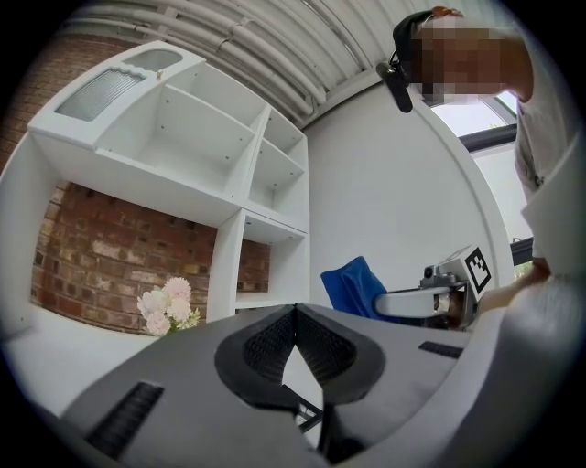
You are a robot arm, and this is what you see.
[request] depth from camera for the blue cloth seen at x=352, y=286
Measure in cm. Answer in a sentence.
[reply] Seen from the camera, the blue cloth seen at x=352, y=286 lies at a depth of 14.6 cm.
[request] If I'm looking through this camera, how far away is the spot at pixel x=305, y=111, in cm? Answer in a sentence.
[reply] The depth of the spot at pixel x=305, y=111 is 104.1 cm.
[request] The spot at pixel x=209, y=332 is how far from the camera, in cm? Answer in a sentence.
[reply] Seen from the camera, the spot at pixel x=209, y=332 lies at a depth of 5.3 cm.
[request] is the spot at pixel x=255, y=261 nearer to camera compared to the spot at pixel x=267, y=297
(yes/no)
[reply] no
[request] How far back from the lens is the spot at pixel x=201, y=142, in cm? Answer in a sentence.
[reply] The depth of the spot at pixel x=201, y=142 is 45.5 cm.
